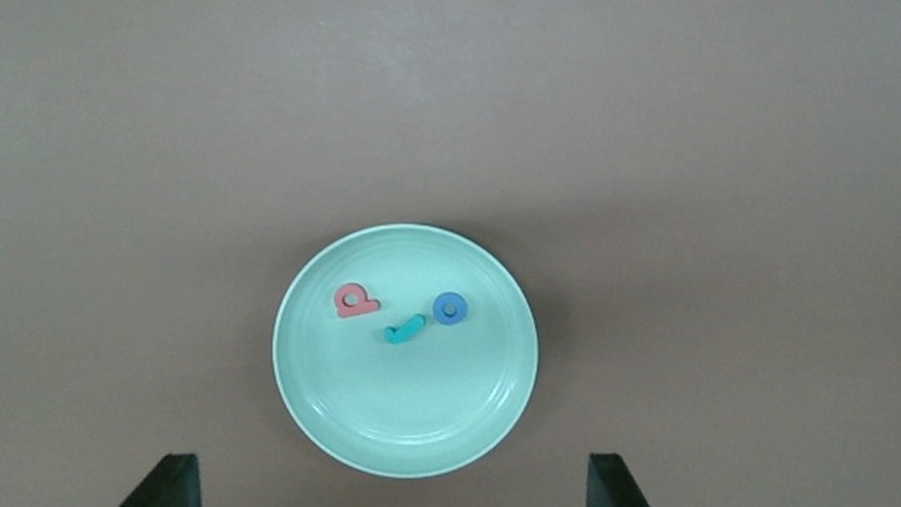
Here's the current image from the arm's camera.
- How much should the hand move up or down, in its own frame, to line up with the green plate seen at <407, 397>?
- You'd move 4.3 inches down.
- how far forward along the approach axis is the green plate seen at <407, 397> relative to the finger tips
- 13.6 inches from the fingertips.
